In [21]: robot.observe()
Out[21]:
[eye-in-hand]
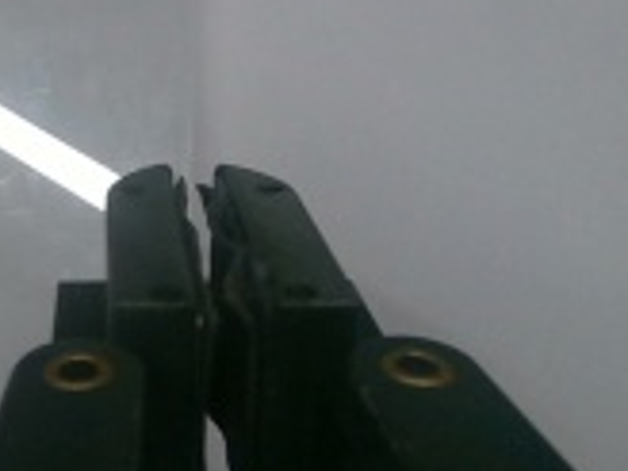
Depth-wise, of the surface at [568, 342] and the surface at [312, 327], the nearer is the surface at [312, 327].
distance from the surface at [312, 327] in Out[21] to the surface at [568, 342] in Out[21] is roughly 8.2 centimeters
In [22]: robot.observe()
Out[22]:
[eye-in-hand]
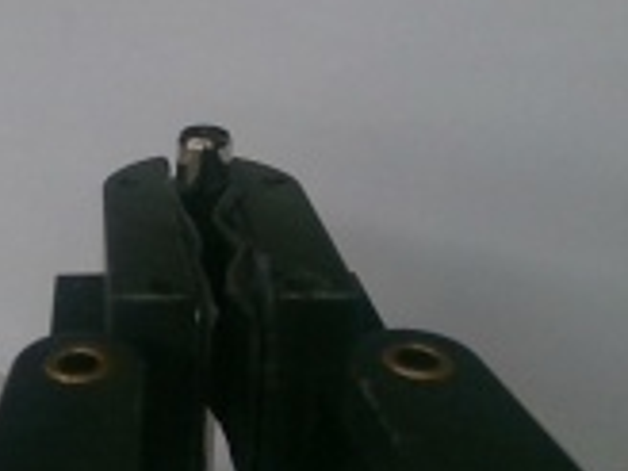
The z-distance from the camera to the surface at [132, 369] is 6.9 centimeters.
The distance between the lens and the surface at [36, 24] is 19.8 centimeters.
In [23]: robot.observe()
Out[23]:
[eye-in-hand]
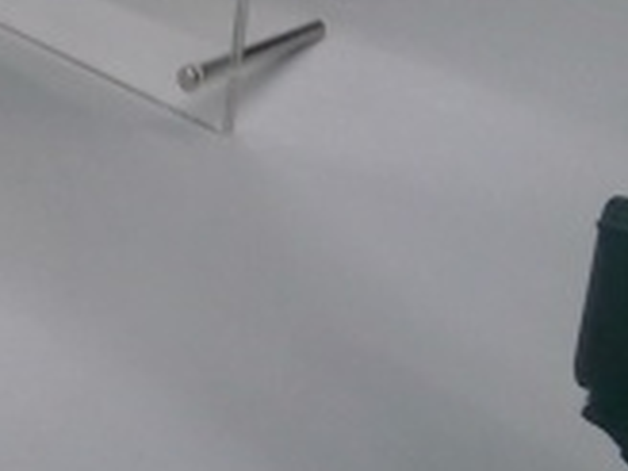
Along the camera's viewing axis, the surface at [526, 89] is 28.0 centimeters out.
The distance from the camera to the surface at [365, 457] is 18.1 centimeters.
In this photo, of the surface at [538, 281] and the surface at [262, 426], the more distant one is the surface at [538, 281].
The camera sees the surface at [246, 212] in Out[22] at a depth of 9.5 centimeters.
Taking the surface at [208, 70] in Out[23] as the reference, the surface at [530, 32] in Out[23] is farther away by 5.3 centimeters.
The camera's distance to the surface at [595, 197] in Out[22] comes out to 14.8 centimeters.
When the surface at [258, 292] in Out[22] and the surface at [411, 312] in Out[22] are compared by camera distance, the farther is the surface at [411, 312] in Out[22].
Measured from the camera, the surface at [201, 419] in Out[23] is 18.2 centimeters away.
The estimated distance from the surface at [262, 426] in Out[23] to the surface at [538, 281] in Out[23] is 8.1 centimeters.
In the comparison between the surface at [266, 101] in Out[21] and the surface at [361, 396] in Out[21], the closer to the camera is the surface at [361, 396] in Out[21].
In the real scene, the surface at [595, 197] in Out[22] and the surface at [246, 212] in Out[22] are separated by 7.4 centimeters, point to point.
